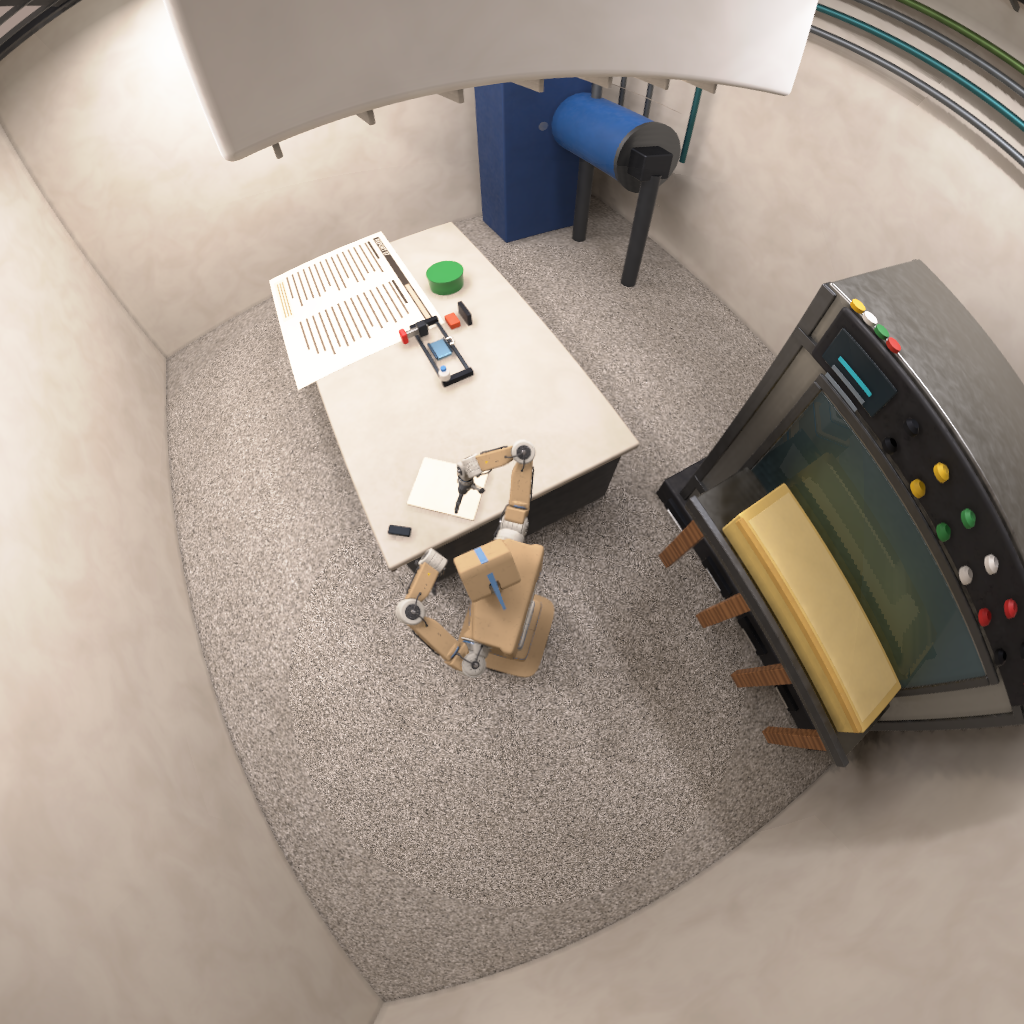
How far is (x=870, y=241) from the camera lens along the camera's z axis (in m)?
2.111

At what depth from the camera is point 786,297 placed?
3175 mm

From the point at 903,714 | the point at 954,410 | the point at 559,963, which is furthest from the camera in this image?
the point at 559,963

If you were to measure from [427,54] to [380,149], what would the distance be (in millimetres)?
3954

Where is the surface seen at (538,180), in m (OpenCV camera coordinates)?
(0.267, -3.343, 3.663)

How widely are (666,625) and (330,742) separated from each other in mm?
2343

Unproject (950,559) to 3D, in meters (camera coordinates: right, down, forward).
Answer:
(1.641, 0.178, 1.100)

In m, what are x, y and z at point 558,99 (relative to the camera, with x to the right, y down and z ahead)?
(0.425, -3.768, 2.855)

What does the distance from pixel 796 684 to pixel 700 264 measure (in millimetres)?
4122

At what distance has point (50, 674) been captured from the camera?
1.199m

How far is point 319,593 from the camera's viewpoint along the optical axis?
113.23 inches

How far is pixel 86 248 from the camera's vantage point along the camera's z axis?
224.8 centimetres

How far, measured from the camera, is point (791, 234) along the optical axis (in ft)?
8.980

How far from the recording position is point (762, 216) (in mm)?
2887

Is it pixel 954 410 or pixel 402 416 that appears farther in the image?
pixel 402 416

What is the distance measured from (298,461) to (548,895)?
3.614m

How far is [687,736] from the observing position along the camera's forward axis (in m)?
2.490

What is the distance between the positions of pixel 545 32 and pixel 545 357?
81.95 inches

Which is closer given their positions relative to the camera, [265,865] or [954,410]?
[954,410]

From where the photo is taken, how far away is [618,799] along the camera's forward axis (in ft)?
7.719

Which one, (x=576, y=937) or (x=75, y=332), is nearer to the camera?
(x=576, y=937)

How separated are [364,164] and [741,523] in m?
4.507

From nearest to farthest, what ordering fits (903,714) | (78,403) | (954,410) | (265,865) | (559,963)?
1. (954,410)
2. (903,714)
3. (559,963)
4. (265,865)
5. (78,403)
